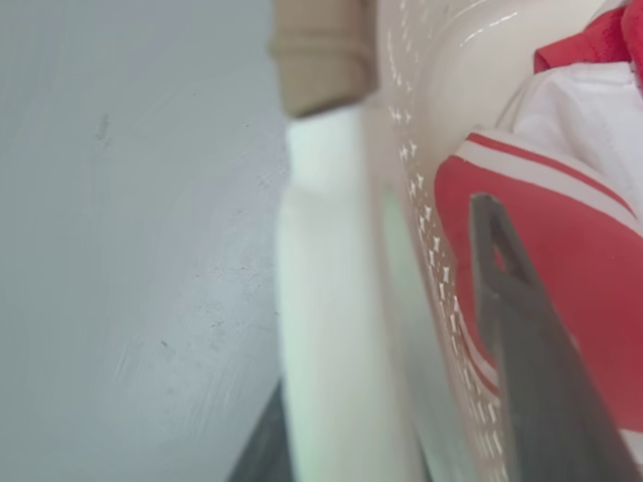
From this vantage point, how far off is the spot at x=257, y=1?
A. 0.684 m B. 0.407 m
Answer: B
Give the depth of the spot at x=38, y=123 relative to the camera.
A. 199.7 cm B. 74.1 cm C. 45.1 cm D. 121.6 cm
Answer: C
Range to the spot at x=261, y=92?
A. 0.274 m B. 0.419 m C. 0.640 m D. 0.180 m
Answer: B
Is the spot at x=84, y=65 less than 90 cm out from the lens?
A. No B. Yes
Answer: B
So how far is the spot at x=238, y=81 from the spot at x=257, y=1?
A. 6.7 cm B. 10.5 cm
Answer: A
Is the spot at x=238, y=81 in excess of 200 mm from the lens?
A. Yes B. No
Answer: A
